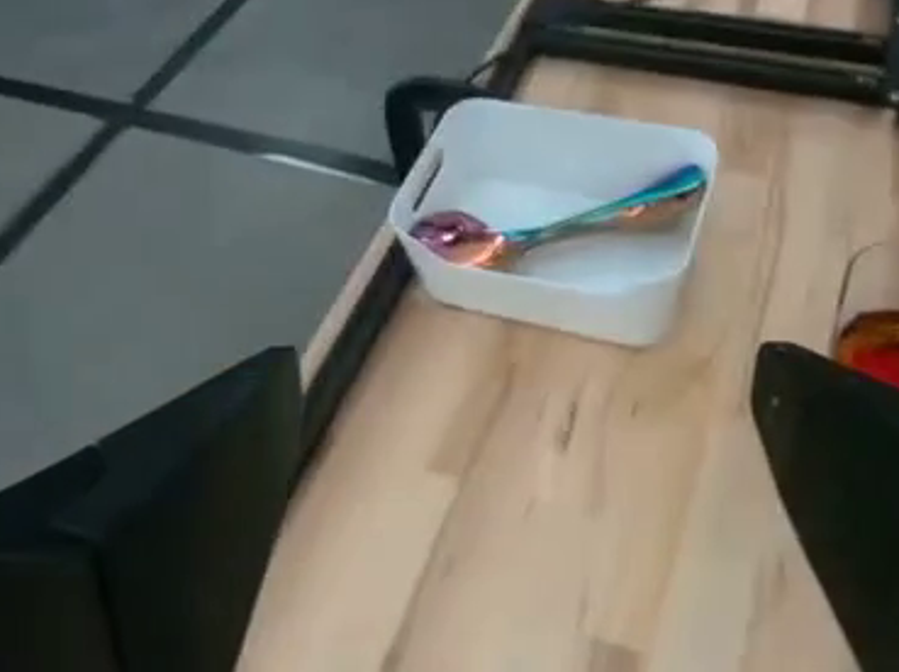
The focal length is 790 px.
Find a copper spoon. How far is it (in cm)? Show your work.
Location: (454, 234)
Endpoints: (428, 247), (701, 197)
Apparent span = √((701 − 428)² + (247 − 197)²) = 278 px
Real span ≈ 19.1 cm
Depth = focal length × real span ÷ apparent span = 790 × 19.1 ÷ 278 = 54.3 cm
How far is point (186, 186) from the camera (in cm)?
198.6
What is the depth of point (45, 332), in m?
1.727
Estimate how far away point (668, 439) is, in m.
0.485
